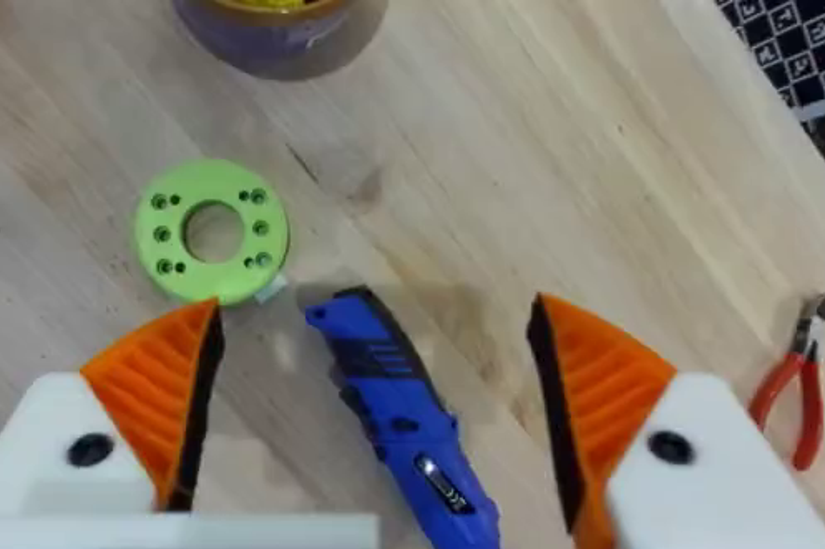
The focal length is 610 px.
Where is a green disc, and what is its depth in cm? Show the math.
Location: (205, 181)
Edge pixels: (135, 232), (288, 232)
Size in the image = 288 − 135 = 153 px
Actual size ≈ 8.8 cm
Depth = focal length × actual size ÷ size in the image = 610 × 8.8 ÷ 153 = 35.1 cm
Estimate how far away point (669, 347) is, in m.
0.442
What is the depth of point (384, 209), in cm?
40.1
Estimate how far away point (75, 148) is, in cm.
36.5
